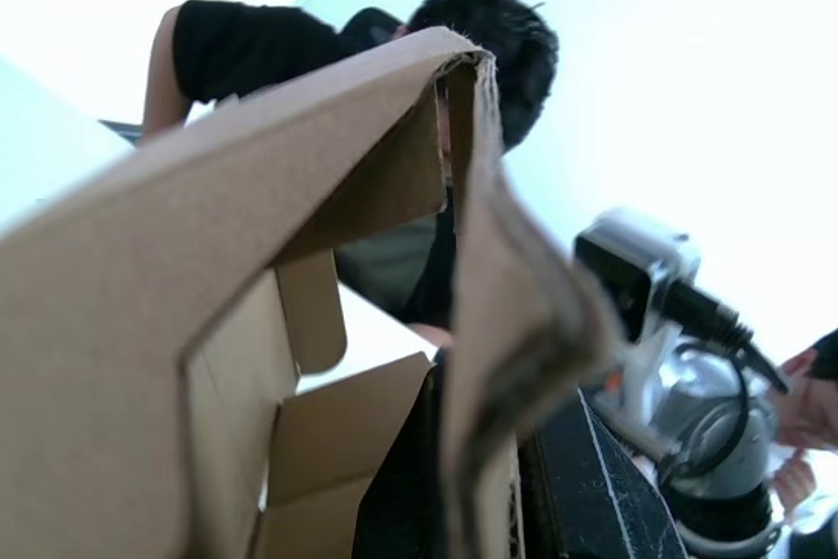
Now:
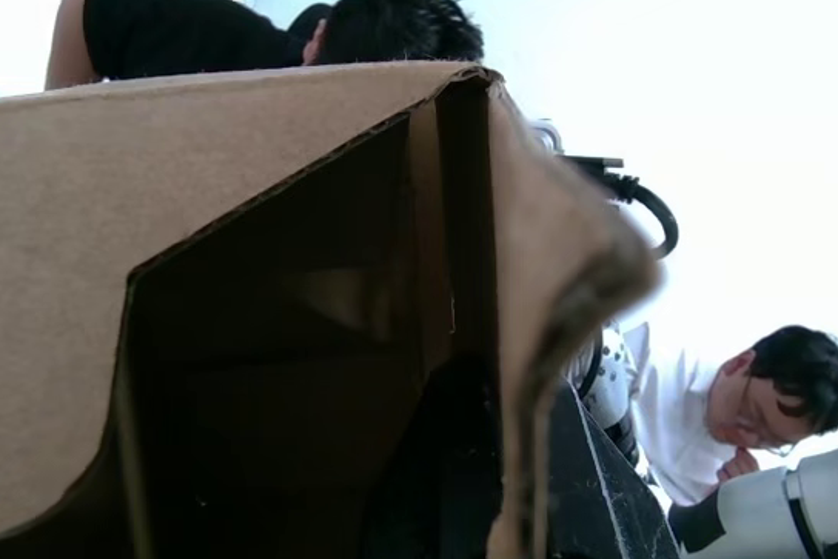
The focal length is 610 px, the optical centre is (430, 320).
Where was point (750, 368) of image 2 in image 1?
[811, 369]
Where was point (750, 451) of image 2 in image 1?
[810, 453]
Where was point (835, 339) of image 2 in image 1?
out of view
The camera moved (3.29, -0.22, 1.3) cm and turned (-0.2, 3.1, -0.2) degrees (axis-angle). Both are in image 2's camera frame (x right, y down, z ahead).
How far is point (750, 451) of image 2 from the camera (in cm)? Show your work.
In image 1: (810, 453)
Lens distortion: small
Without the rotation = (810, 453) rotated by (0.2, -3.1, 0.2) degrees = (765, 448)
Shift in x = 765 - 750 = 15 px
Pixels from centre = 765 - 430 = 335 px
Depth = (focal length × move right - pixels from centre × move ahead) / shift = (610 × 3.29 - 335 × 1.3) / 15 = (2006.9 - 435.5) / 15 = 1571.4 / 15 = 104.8 cm
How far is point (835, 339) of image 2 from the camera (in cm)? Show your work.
In image 1: out of view, so can't triangulate
Estimated depth ≈ 92.0 cm
